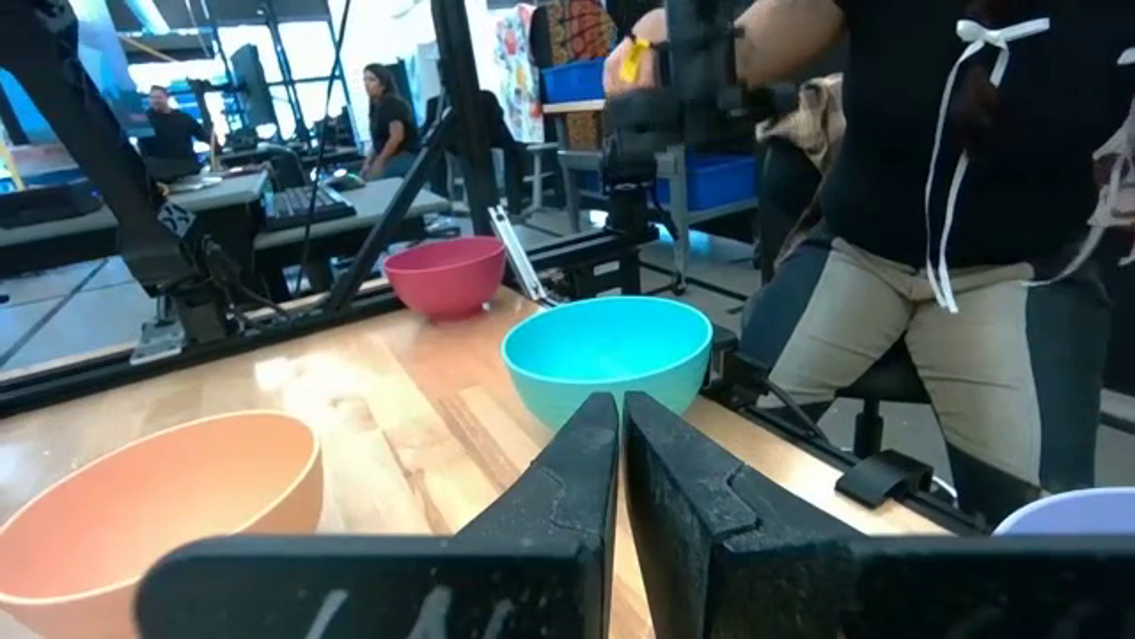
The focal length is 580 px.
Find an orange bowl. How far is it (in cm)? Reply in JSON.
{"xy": [222, 476], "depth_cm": 35.4}
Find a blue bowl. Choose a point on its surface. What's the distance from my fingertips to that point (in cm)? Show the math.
Where the fingertips would meet: pixel (625, 424), depth ~ 11.0 cm
Blue bowl: pixel (609, 345), depth ~ 47.3 cm
Ahead = object depth - fingertip depth = 47.3 - 11.0 = 36.3 cm
Right of the fingertips ~ 2.0 cm
Down from the fingertips ~ -0.2 cm
Total distance = sqrt(ahead**2 + right**2 + down**2) = sqrt(36.3**2 + 2.0**2 + (-0.2)**2) = 36.4 cm
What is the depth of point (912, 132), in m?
0.517
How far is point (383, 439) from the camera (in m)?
0.456
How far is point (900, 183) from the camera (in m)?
0.553
